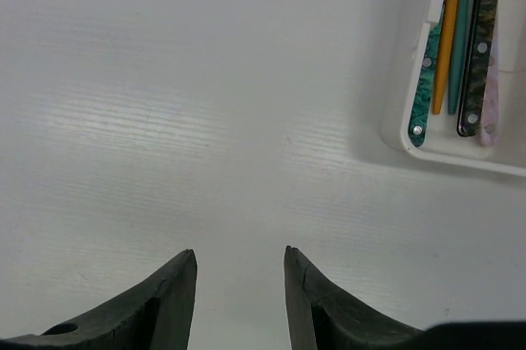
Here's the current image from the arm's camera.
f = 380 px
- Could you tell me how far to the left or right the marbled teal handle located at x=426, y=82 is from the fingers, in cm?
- right: 12.4 cm
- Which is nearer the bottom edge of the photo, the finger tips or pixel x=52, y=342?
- pixel x=52, y=342
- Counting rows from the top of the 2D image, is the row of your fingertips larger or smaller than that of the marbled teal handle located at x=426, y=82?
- larger
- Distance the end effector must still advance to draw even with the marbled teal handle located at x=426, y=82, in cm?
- 14.9 cm
